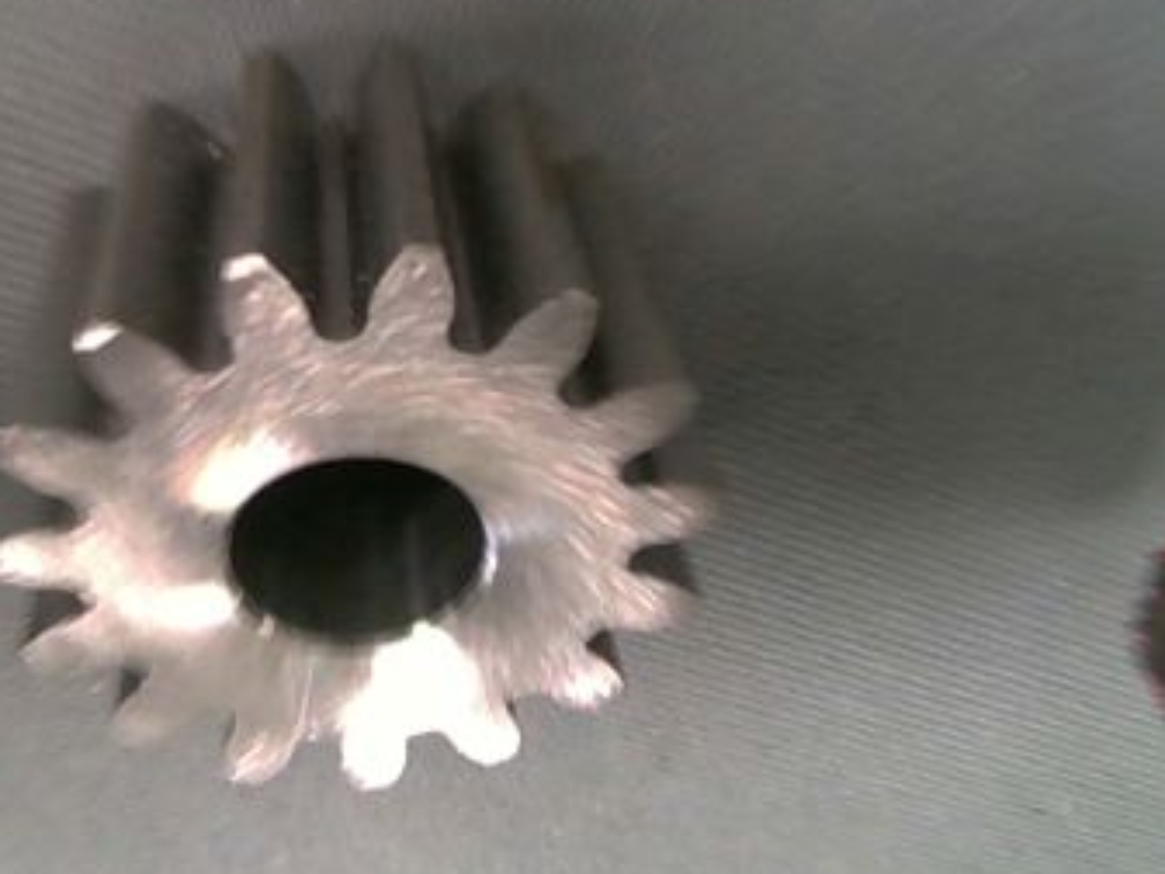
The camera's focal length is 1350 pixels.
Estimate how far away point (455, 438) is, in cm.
7.3
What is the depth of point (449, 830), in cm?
13.3
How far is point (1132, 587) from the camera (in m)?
0.120
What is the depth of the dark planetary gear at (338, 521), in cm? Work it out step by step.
Actual size ≈ 4.5 cm
Edge pixels: (228, 764), (527, 108)
Size in the image = √((527 - 228)² + (764 - 108)²) = 721 px
Distance = focal length · actual size / size in the image = 1350 · 4.5 / 721 = 8.4 cm
